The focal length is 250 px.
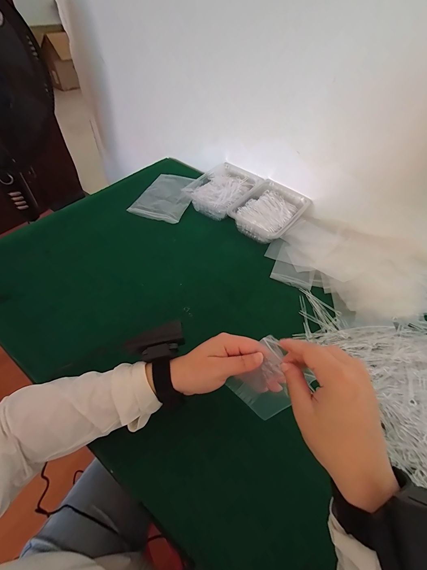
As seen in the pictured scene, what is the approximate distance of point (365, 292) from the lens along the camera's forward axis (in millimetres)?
461

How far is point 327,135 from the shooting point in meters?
0.552

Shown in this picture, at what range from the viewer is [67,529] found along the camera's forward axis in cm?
41.6

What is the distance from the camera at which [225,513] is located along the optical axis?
0.390 metres

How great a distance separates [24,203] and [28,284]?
63.6cm

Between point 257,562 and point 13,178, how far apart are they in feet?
3.543

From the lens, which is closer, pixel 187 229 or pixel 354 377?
pixel 354 377

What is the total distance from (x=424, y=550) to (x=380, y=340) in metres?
0.309

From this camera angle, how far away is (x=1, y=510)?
263 millimetres

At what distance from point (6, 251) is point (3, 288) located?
91 millimetres

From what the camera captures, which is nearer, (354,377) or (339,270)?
(354,377)

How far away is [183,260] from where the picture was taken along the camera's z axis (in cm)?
55.3

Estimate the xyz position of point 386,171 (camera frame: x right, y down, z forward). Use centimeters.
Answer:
(33.8, -22.1, 49.5)

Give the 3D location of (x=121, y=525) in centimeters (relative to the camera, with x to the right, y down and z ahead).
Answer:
(-14.9, 39.2, 41.3)

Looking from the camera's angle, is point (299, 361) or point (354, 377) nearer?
point (354, 377)

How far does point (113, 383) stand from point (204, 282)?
0.845 ft

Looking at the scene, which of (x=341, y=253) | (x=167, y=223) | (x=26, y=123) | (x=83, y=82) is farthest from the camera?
(x=83, y=82)

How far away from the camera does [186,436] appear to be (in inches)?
18.08

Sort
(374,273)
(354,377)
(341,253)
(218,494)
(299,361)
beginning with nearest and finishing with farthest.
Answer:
1. (354,377)
2. (299,361)
3. (218,494)
4. (374,273)
5. (341,253)

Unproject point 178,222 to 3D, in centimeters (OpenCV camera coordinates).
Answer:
(-8.1, -14.5, 59.1)

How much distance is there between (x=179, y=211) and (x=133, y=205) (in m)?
0.113

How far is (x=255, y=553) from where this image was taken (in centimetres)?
34.6

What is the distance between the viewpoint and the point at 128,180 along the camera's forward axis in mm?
680
